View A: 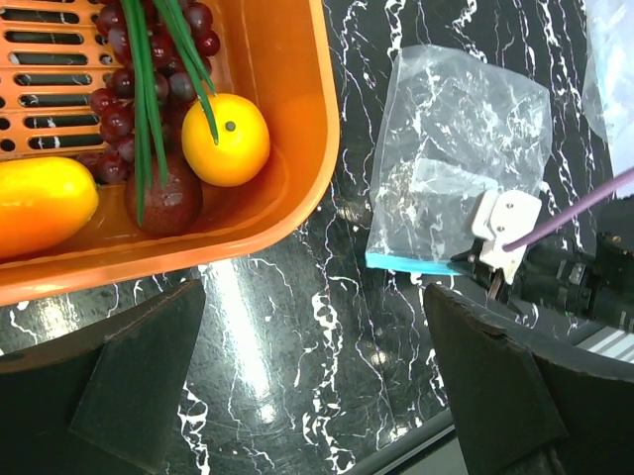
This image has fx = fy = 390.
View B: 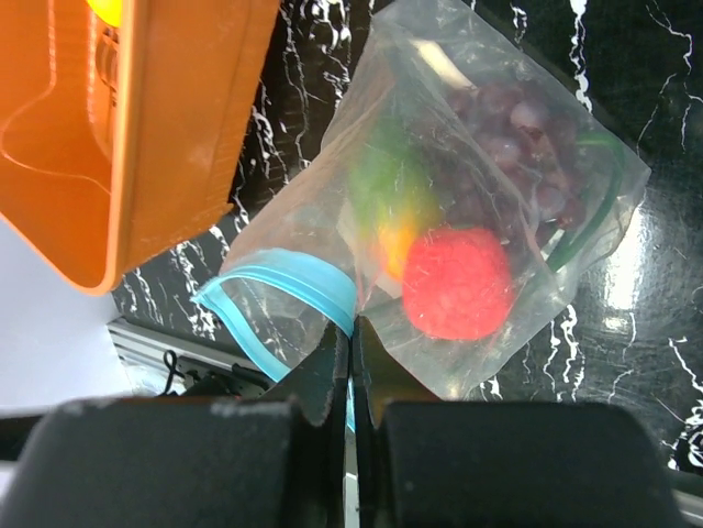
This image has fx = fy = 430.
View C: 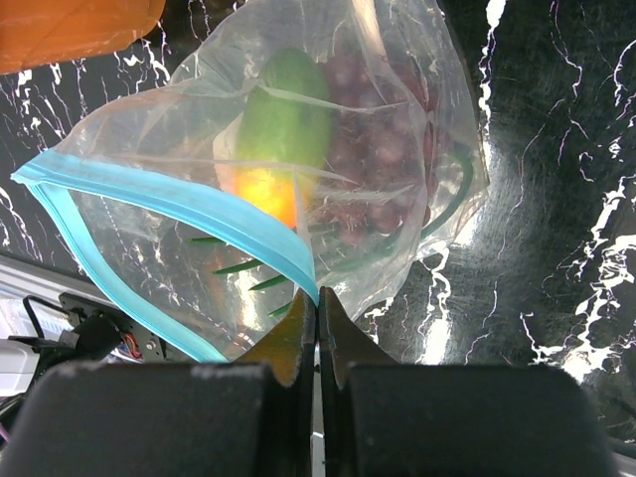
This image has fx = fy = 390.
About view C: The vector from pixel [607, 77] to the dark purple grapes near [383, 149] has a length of 14.9 cm.
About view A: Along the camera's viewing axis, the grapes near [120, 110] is 27.1 cm out.
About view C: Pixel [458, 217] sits 32.5 cm from the camera.
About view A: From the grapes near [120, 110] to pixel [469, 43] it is 44.1 cm.
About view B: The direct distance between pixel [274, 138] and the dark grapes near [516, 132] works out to 25.2 cm.
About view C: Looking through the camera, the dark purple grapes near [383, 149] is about 29.6 cm away.
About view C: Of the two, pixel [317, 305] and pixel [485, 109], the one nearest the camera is pixel [317, 305].
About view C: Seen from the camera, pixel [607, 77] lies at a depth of 24.6 cm.
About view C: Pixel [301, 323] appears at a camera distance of 10.3 cm.
